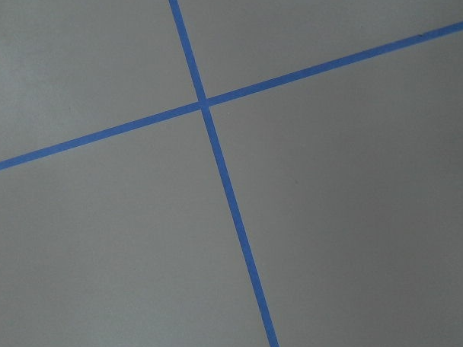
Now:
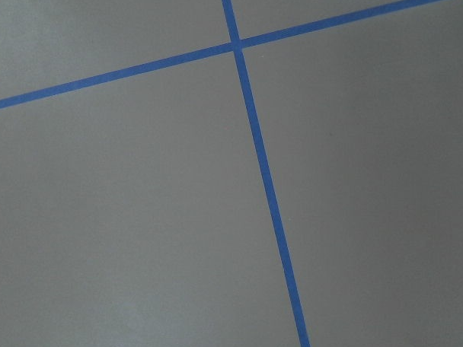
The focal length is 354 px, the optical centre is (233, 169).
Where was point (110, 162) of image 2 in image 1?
[92, 219]
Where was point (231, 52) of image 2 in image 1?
[199, 111]
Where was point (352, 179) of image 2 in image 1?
[319, 222]
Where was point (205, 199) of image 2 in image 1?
[182, 250]
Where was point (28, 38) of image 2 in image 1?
[10, 107]
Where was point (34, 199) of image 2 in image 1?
[22, 258]
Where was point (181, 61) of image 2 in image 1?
[153, 121]
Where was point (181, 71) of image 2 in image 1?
[154, 131]
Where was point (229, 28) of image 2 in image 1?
[196, 89]
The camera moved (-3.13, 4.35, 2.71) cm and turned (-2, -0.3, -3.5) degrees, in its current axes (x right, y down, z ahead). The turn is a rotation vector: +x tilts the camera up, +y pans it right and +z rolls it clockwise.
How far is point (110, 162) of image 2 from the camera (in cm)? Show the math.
In image 1: (92, 219)
Lens distortion: small
Corrected for the turn = (92, 219) rotated by (2, 0.3, 3.5) degrees = (92, 198)
Shift in y = 198 - 162 = 36 px
Pixels from centre = 198 - 169 = 29 px
Depth = (focal length * move down - pixels from centre * move ahead) / shift = (354 * 4.35 - 29 * 2.71) / 36 = (1539.9 - 78.59) / 36 = 1461.31 / 36 = 40.6 cm
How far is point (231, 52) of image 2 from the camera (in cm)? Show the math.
In image 1: (199, 111)
Lens distortion: small
Corrected for the turn = (199, 111) rotated by (2, 0.3, 3.5) degrees = (205, 96)
Shift in y = 96 - 52 = 44 px
Pixels from centre = 96 - 169 = -73 px
Depth = (focal length * move down - pixels from centre * move ahead) / shift = (354 * 4.35 - (-73) * 2.71) / 44 = (1539.9 - (-197.83)) / 44 = 1737.73 / 44 = 39.5 cm
